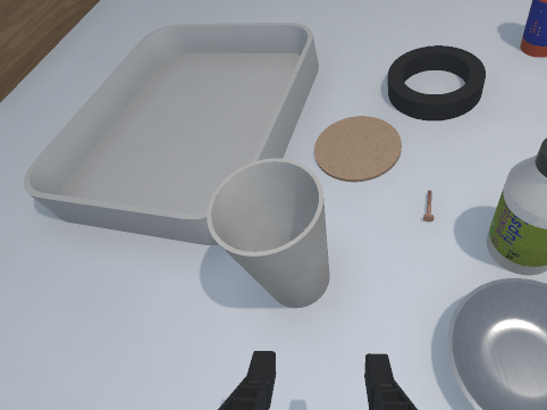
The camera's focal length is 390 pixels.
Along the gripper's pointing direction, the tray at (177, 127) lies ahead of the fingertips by 36.4 cm.
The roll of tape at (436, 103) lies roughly 33.3 cm from the fingertips.
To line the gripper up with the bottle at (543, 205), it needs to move 14.2 cm to the right.
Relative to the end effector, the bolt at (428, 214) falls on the right.
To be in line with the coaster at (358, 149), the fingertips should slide 3.7 cm to the right.
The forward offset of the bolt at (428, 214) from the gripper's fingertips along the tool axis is 20.6 cm.
